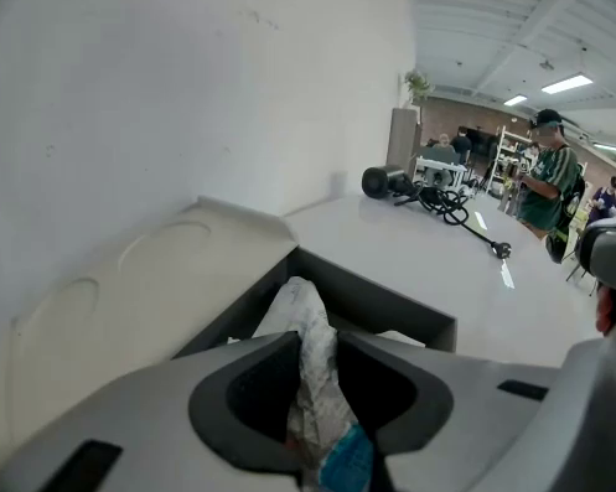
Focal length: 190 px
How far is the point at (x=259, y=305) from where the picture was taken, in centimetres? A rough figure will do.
It's 13 cm away.

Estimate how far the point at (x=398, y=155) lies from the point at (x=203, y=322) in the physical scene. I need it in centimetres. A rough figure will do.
Just about 114 cm.

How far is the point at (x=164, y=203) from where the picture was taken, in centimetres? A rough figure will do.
17 cm or so.

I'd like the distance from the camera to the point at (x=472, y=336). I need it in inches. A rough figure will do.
I'd say 5 in.

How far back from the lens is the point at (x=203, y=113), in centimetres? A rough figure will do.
17 cm from the camera.

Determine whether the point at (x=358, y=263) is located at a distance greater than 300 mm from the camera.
nope

